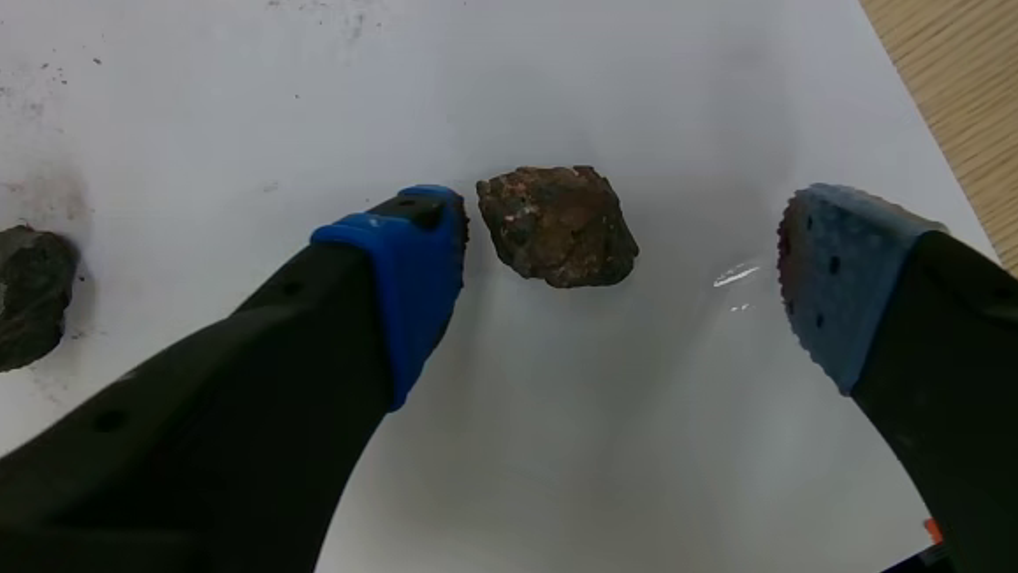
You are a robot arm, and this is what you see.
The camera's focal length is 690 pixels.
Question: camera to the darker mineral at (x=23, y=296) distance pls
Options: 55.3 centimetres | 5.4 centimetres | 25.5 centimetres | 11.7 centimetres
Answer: 11.7 centimetres

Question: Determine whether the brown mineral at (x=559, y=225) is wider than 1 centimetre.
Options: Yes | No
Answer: Yes

